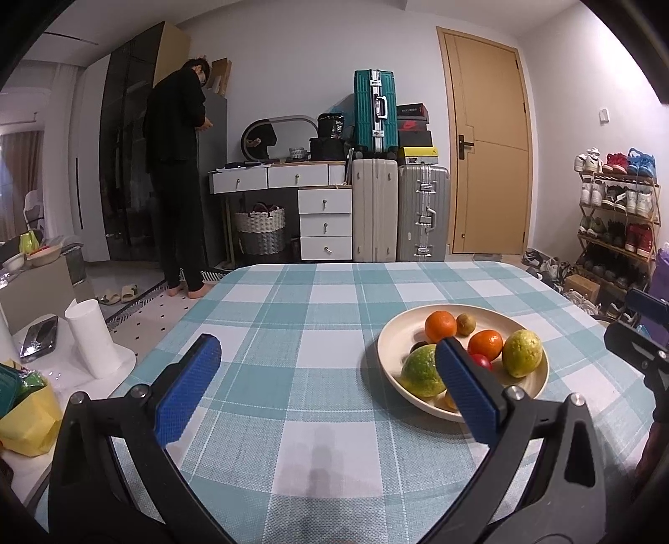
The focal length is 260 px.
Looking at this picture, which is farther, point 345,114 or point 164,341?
point 345,114

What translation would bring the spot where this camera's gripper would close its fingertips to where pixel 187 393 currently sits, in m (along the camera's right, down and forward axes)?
(-0.051, 0.013, -0.055)

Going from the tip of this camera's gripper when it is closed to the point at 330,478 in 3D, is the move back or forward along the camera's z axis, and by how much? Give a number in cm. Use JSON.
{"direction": "forward", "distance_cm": 2.4}

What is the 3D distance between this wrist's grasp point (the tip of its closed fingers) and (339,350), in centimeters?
21.8

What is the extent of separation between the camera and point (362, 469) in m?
0.162

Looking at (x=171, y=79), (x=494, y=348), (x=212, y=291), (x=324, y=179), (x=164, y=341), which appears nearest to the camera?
(x=494, y=348)

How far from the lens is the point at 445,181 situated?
168.5 centimetres

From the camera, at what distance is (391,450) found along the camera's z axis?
0.589 ft

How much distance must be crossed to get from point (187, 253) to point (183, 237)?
0.115 metres

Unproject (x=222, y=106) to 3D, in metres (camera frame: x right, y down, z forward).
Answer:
(-0.956, -1.409, 1.872)

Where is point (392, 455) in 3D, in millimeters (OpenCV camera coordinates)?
(57, 169, 174)

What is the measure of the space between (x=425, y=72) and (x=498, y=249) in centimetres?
200.7

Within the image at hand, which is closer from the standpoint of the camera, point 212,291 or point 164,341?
point 164,341

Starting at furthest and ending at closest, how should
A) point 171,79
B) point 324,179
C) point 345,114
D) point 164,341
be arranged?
point 345,114, point 324,179, point 171,79, point 164,341

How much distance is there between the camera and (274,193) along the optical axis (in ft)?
6.636

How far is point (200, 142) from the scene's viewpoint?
5.473 feet

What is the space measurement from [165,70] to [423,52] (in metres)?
2.543

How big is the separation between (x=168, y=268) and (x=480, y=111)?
311.0 cm

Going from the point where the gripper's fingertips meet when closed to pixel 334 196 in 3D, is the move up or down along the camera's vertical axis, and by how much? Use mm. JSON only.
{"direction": "up", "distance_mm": 508}

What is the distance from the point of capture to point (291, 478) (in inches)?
6.07

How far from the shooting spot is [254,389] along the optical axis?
258 millimetres

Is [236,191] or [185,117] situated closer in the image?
[185,117]

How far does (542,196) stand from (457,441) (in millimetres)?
3035

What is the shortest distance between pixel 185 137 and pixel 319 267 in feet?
4.279

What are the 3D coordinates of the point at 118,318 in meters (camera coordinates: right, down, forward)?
(-1.459, 0.392, 1.318)

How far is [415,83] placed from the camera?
1.900 meters

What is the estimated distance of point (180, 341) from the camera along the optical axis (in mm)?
334
